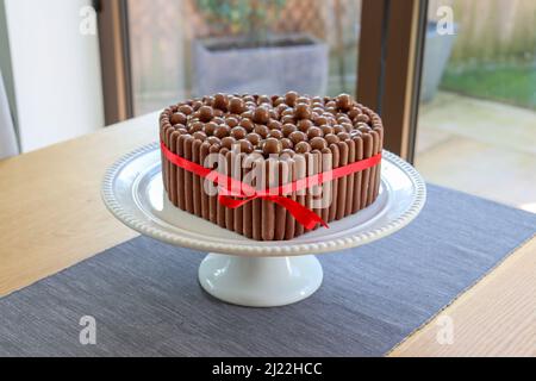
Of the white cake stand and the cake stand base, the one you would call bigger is the white cake stand.
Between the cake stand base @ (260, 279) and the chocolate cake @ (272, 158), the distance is 13.7 cm.
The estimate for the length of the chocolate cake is 19.9 cm.
